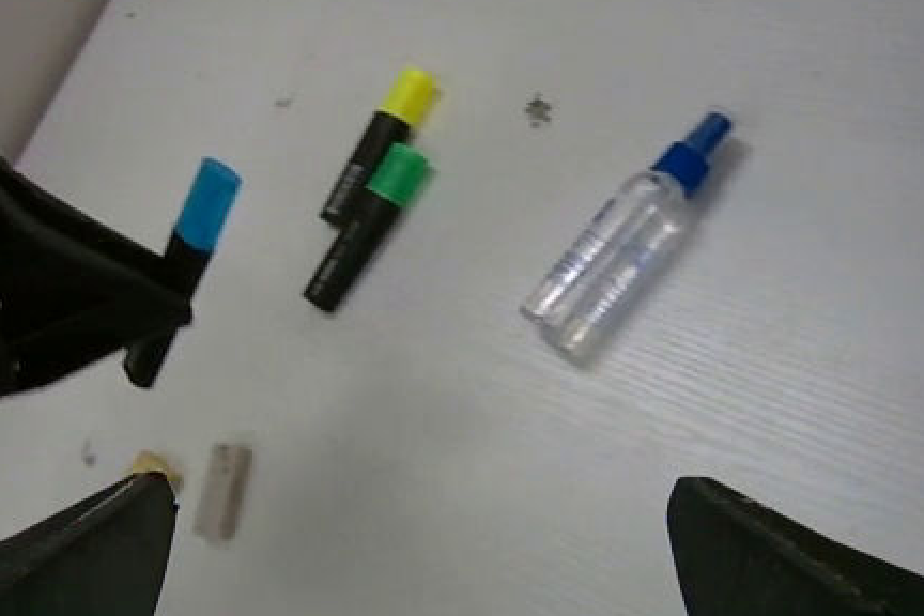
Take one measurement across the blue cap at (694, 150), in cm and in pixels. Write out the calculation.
Physical size ≈ 3.7 cm
Edge pixels: (674, 178), (720, 114)
Apparent size = sqrt((720 - 674)^2 + (178 - 114)^2) = 79 px
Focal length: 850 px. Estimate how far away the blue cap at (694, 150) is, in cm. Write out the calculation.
Distance = focal length * physical size / apparent size = 850 * 3.7 / 79 = 39.8 cm
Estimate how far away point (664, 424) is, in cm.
37.0
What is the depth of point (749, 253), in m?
0.377
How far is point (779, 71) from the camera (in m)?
0.399
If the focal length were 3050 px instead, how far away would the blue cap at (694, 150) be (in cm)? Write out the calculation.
Distance = focal length * physical size / apparent size = 3050 * 3.7 / 79 = 142.8 cm
